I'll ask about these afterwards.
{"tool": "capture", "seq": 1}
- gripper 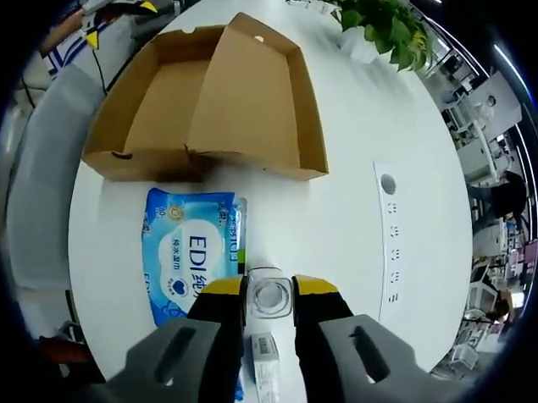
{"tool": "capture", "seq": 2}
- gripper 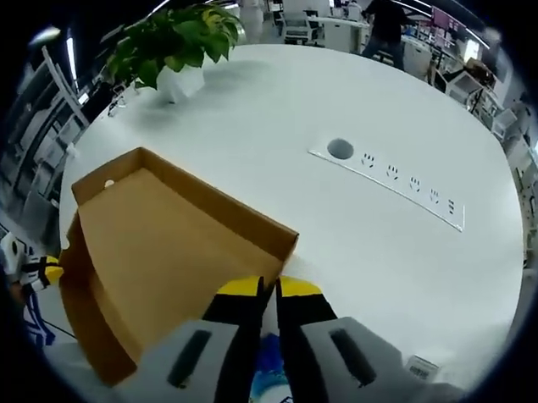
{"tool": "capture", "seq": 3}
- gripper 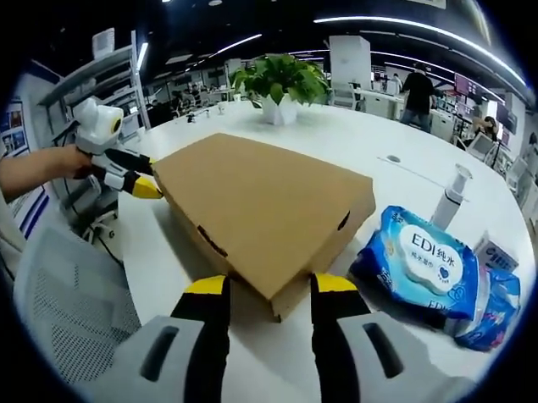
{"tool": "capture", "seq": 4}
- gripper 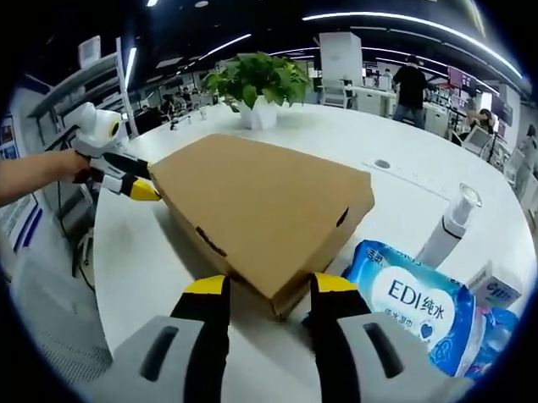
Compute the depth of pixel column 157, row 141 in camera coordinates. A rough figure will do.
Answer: 31 inches.
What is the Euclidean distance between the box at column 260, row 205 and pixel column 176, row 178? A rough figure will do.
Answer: 5 inches.
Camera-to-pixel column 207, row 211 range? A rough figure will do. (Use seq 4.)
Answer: 6 inches.
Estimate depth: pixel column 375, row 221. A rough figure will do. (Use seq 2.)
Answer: 7 inches.
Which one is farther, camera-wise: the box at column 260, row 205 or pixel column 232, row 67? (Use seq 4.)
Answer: Pixel column 232, row 67.
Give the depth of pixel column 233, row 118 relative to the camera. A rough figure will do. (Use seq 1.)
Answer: 7 inches.
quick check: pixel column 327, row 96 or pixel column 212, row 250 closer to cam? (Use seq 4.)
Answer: Pixel column 212, row 250.
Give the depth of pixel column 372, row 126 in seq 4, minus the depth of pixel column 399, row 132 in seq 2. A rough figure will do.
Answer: 13 inches.
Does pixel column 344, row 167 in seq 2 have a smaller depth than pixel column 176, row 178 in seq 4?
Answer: No.
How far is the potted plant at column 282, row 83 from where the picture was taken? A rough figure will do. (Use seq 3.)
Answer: 20 inches.
